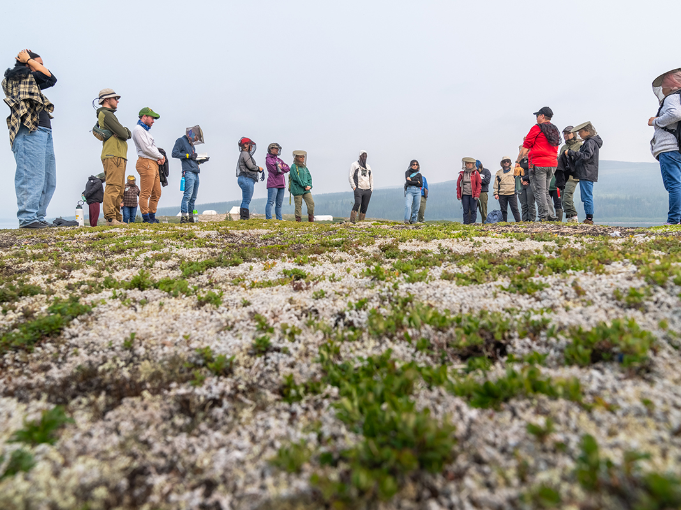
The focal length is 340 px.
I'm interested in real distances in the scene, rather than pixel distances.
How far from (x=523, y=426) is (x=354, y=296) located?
3.50 metres

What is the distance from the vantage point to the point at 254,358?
14.3ft

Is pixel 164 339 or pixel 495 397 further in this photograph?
pixel 164 339

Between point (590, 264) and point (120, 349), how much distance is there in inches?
301

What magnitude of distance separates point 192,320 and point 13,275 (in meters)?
5.19

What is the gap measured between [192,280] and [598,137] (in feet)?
57.5

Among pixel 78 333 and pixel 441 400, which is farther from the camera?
pixel 78 333

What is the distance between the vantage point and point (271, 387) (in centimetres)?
387

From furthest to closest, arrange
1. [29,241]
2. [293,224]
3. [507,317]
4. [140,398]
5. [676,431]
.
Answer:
1. [293,224]
2. [29,241]
3. [507,317]
4. [140,398]
5. [676,431]

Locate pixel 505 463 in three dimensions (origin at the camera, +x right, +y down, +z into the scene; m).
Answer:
(1.23, 1.56, 2.49)

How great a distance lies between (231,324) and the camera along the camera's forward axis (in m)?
5.20

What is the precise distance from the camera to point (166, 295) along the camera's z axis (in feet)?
21.2

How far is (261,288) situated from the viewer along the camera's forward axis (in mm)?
6630

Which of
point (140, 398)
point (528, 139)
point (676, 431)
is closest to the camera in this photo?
point (676, 431)

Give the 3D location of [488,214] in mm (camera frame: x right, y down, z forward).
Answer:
(12837, -3486, 28888)

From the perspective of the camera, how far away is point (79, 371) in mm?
4192

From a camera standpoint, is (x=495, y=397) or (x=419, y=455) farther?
(x=495, y=397)

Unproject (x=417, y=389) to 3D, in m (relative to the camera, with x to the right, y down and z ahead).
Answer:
(0.79, 1.38, 3.44)

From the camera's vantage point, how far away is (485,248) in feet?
28.9

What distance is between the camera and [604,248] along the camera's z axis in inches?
283

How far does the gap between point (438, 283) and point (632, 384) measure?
132 inches

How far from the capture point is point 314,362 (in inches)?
164

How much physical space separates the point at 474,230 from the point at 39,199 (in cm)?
1739
